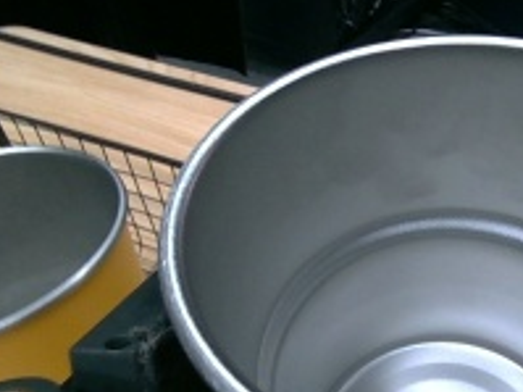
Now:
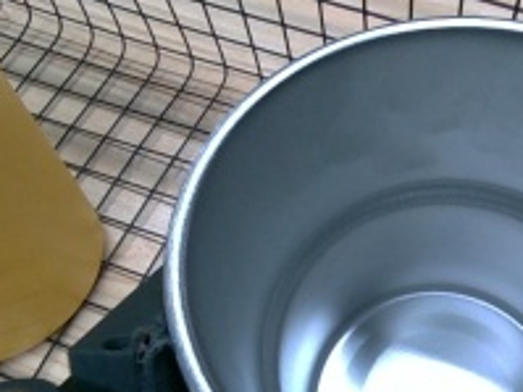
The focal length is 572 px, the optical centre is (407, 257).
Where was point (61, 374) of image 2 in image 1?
out of view
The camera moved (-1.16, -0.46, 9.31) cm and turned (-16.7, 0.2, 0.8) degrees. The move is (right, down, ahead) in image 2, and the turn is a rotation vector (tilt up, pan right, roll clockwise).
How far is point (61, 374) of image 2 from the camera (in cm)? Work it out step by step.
Same point in image 1: out of view, so can't triangulate
Depth by eye ≈ 15.0 cm
